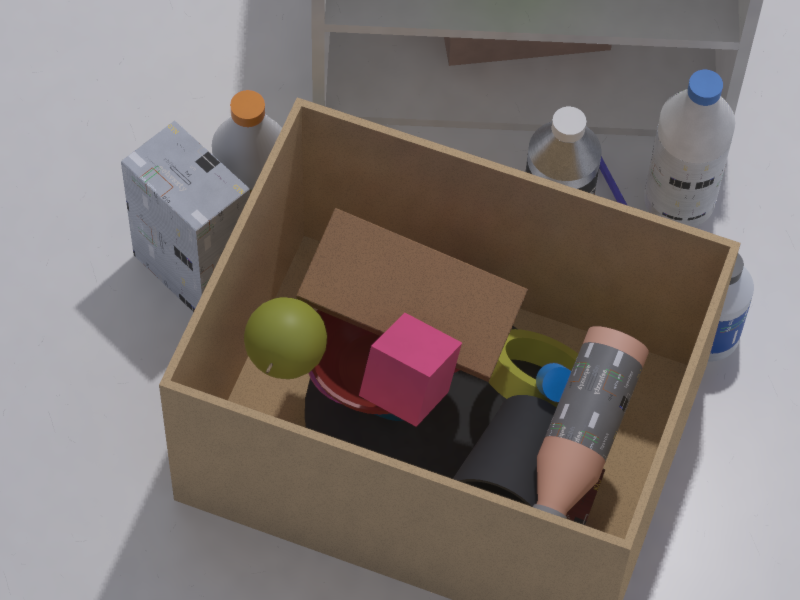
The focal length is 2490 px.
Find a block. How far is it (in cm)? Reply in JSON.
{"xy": [410, 369], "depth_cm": 201.9}
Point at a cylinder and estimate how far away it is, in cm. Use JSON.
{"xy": [552, 380], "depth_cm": 212.3}
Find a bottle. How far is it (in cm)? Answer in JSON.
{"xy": [587, 418], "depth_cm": 206.2}
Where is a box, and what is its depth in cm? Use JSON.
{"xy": [180, 209], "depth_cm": 215.5}
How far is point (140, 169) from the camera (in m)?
2.174
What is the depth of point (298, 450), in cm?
201.5
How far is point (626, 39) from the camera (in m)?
2.263
